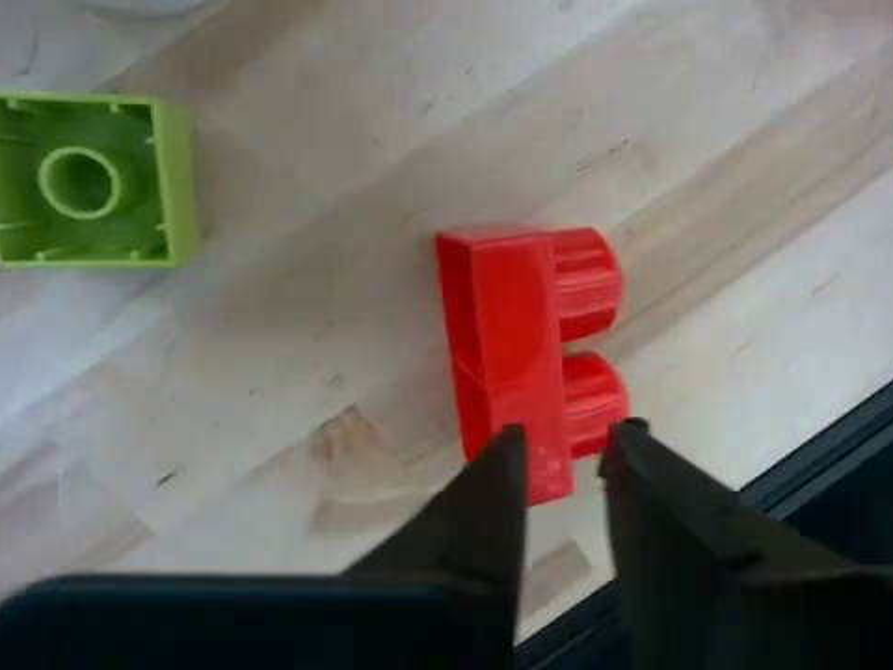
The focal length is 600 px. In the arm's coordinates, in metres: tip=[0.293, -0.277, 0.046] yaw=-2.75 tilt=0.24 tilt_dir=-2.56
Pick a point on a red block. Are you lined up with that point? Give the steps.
Red block: at (506, 354)
Spot straight below the gripper: (529, 396)
Gap right in the picture ≈ -0.005 m
Gap up in the picture ≈ 0.010 m
Picture right, in the arm's axes = (cos(yaw), sin(yaw)) = (cos(-2.75), sin(-2.75)) = (-0.924, -0.382)
Picture up, in the arm's axes = (-sin(yaw), cos(yaw)) = (0.382, -0.924)
Move = gap right × picture right + gap up × picture up = -0.005 × (-0.924, -0.382) + 0.010 × (0.382, -0.924) = (0.008, -0.007) m
Target = tip + move = (0.293, -0.277) + (0.008, -0.007) = (0.301, -0.284) m
Length of the move = √(0.008² + (-0.007)²) = 0.011 m
Lined up (within 0.02 m)? 0.011 < 0.02, so yes
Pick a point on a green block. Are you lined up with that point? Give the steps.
Green block: at (82, 181)
Spot straight below the gripper: (529, 396)
Gap right in the picture ≈ -0.086 m
Gap up in the picture ≈ 0.046 m
Picture right, in the arm's axes = (cos(yaw), sin(yaw)) = (cos(-2.75), sin(-2.75)) = (-0.924, -0.382)
Picture up, in the arm's axes = (-sin(yaw), cos(yaw)) = (0.382, -0.924)
Move = gap right × picture right + gap up × picture up = -0.086 × (-0.924, -0.382) + 0.046 × (0.382, -0.924) = (0.097, -0.010) m
Target = tip + move = (0.293, -0.277) + (0.097, -0.010) = (0.390, -0.287) m
Length of the move = √(0.097² + (-0.010)²) = 0.098 m
Lined up (within 0.02 m)? 0.098 ≥ 0.02, so no
